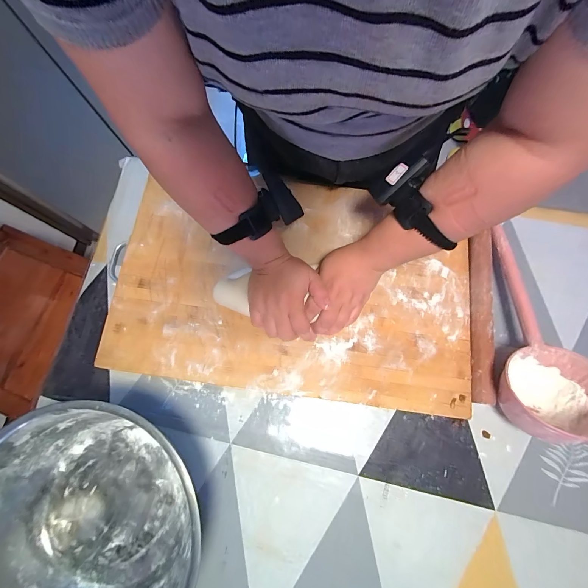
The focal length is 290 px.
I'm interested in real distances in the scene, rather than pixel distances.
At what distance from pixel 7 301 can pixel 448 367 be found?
1175 millimetres

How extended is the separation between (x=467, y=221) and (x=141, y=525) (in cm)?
56.7

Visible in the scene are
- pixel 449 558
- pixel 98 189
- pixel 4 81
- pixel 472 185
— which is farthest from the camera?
pixel 98 189

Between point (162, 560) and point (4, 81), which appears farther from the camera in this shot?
point (4, 81)

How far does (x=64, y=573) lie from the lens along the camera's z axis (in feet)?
1.282

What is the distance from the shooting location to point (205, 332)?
1.460 feet

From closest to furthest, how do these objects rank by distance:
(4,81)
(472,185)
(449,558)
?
(472,185)
(449,558)
(4,81)

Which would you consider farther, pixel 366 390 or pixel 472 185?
pixel 366 390

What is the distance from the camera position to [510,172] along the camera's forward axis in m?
0.243

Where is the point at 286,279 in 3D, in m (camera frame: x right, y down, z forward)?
(-0.010, -0.019, 0.377)

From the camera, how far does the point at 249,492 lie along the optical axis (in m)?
0.409

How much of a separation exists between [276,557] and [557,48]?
58.5 cm

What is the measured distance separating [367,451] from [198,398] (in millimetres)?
261

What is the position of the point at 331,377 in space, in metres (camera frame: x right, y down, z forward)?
(0.055, 0.122, 0.421)

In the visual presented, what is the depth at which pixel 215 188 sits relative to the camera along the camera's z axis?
0.303 meters

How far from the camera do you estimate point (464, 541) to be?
387 mm

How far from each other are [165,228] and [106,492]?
0.409 metres

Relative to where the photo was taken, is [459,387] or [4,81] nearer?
[459,387]

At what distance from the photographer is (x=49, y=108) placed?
865mm

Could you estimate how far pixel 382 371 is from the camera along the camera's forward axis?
1.381 feet

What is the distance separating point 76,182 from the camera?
951 mm

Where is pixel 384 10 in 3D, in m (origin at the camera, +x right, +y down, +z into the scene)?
(0.051, -0.161, 0.163)

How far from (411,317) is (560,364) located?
203 mm
